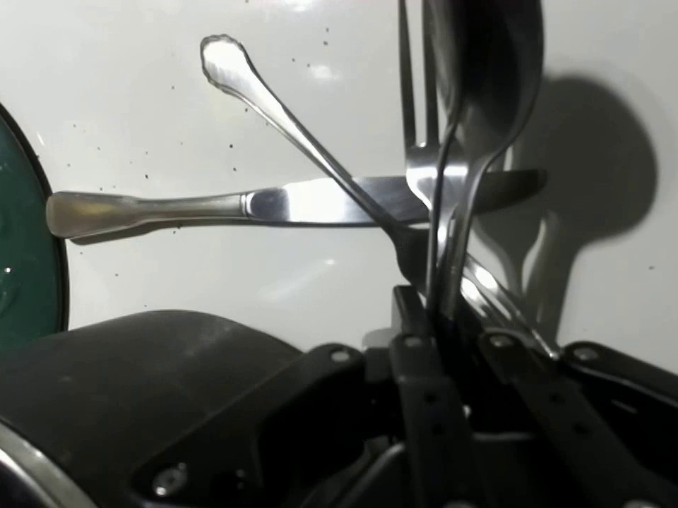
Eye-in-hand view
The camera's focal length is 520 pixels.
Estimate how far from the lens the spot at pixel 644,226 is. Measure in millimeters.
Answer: 167 mm
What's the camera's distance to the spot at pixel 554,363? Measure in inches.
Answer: 4.9 in
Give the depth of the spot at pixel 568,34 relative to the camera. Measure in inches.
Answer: 6.6 in
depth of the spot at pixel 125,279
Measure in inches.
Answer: 9.8 in
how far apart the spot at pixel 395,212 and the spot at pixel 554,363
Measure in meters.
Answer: 0.087 m
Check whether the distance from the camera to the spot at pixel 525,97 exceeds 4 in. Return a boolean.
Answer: true
